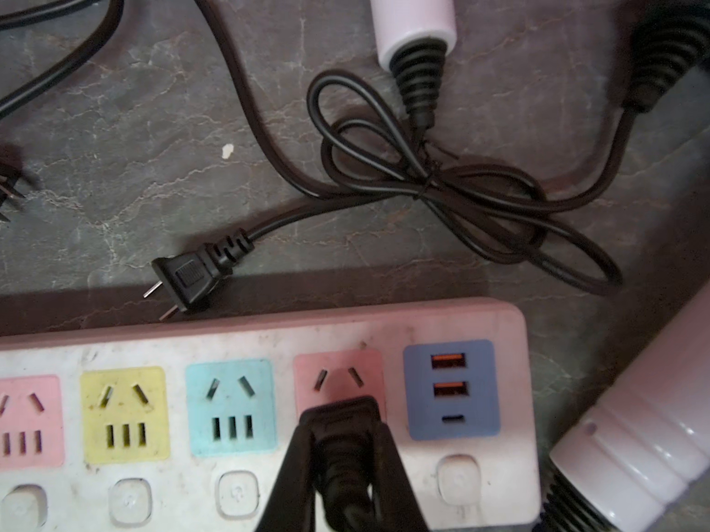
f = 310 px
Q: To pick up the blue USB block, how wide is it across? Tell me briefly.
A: Close to 3.4 cm.
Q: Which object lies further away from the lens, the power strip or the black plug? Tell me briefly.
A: The power strip is the more distant one.
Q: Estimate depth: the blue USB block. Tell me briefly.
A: Roughly 11.8 cm.
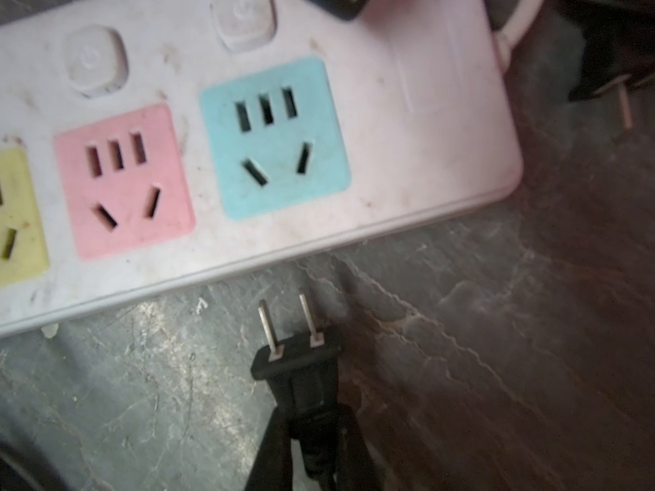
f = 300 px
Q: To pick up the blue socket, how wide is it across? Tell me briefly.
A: Close to 3.4 cm.
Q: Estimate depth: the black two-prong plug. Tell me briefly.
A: Roughly 8.2 cm.
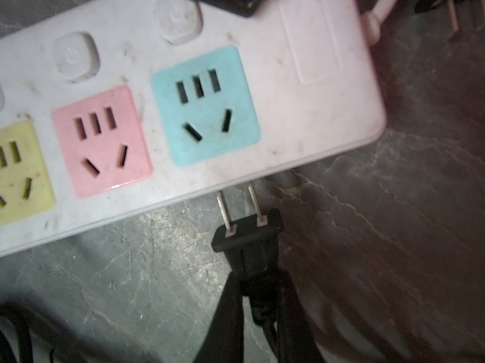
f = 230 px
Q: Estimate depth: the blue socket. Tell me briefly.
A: Roughly 8.0 cm.
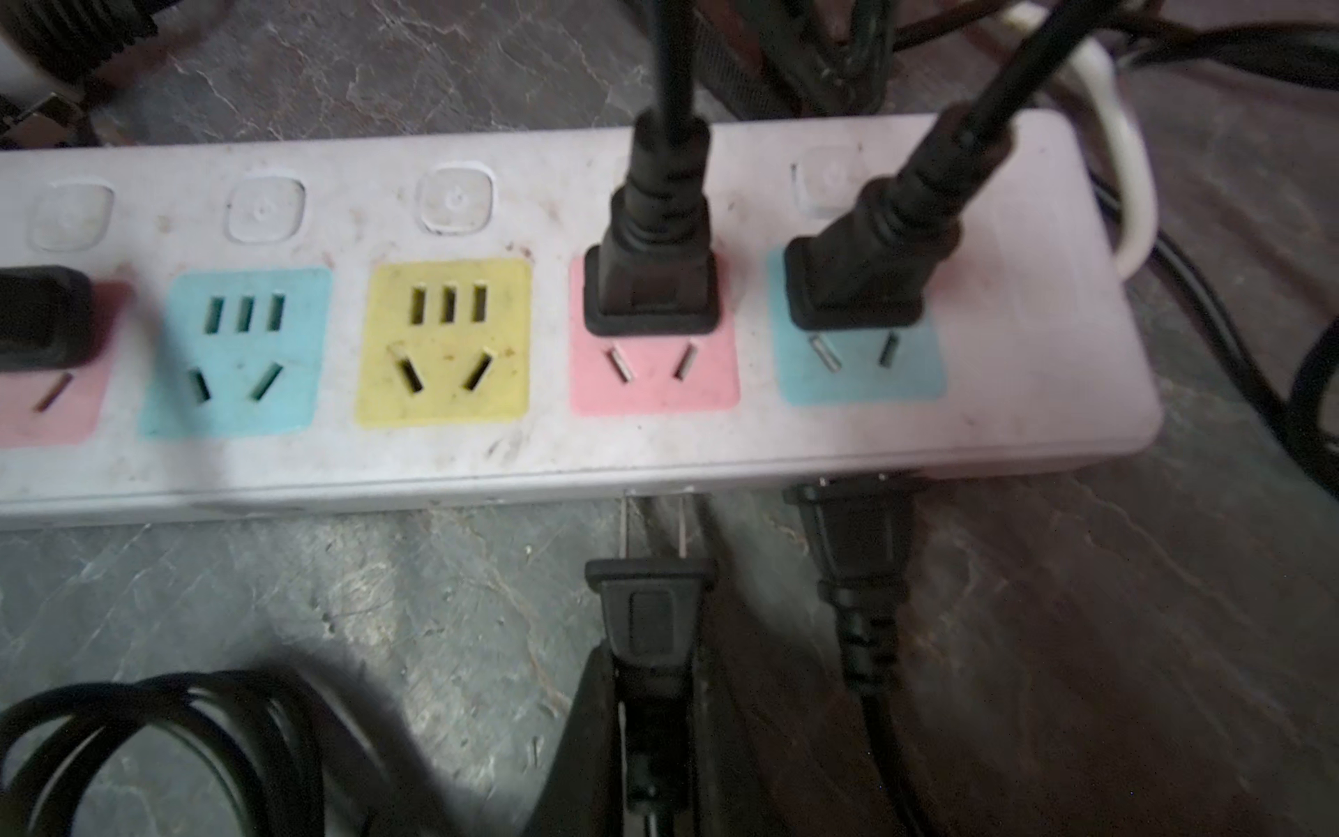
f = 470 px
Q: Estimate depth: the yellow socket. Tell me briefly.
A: Roughly 9.6 cm.
